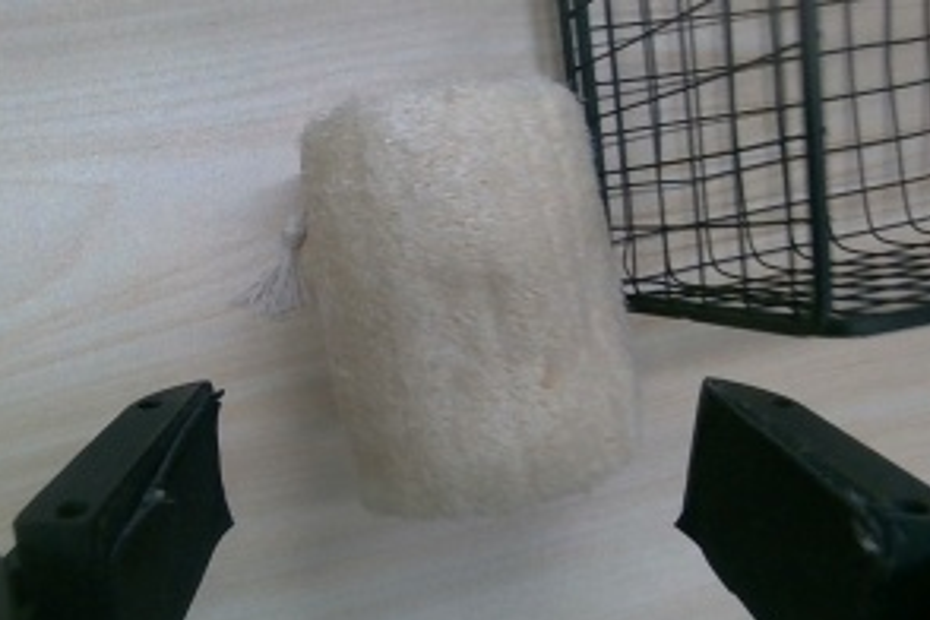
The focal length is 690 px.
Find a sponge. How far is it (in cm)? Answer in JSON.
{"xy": [463, 302], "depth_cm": 11.9}
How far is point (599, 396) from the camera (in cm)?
12.3
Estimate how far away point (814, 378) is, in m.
0.207
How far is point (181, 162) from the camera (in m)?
0.162
